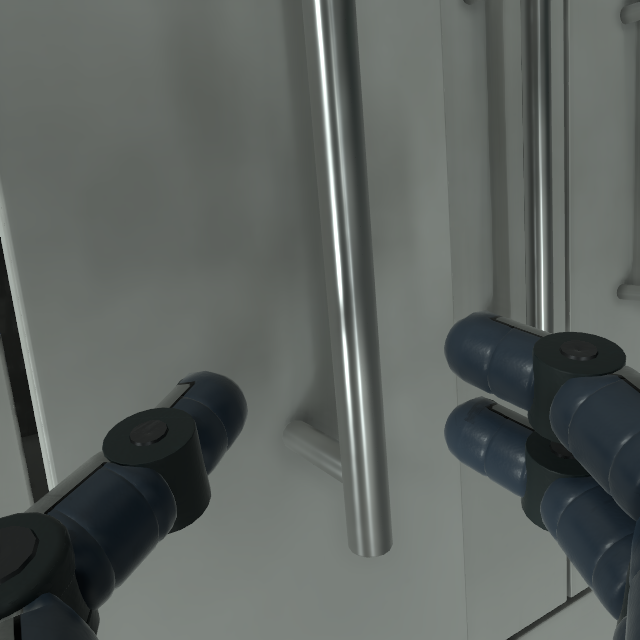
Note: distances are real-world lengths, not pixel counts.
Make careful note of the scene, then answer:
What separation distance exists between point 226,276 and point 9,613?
0.109 metres

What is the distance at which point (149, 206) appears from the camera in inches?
6.06

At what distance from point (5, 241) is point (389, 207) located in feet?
0.371

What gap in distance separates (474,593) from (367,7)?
300 millimetres

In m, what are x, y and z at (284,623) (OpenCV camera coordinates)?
(-0.012, 0.099, 0.193)

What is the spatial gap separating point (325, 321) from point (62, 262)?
3.09 inches

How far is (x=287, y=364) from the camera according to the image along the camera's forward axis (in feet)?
0.595

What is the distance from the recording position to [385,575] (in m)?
0.213

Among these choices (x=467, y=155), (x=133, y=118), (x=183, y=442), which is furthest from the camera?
(x=467, y=155)

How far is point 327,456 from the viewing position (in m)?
0.161

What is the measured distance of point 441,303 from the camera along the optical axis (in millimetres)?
211

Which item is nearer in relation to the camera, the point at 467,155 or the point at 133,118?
the point at 133,118

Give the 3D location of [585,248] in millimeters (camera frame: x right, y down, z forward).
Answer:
(155, -42, 345)

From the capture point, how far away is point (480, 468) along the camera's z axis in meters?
0.111

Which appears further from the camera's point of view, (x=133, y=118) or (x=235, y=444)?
(x=235, y=444)

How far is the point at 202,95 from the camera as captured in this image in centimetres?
15.8

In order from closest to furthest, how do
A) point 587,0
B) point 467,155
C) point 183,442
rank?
point 183,442, point 467,155, point 587,0

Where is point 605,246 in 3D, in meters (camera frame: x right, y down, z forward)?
(0.172, -0.044, 0.355)

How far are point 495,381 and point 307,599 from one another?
13.1 cm

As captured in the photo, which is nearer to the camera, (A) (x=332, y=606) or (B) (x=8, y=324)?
(A) (x=332, y=606)

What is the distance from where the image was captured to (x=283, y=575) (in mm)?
190

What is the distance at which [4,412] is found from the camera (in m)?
0.197

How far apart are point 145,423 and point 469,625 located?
0.302 metres
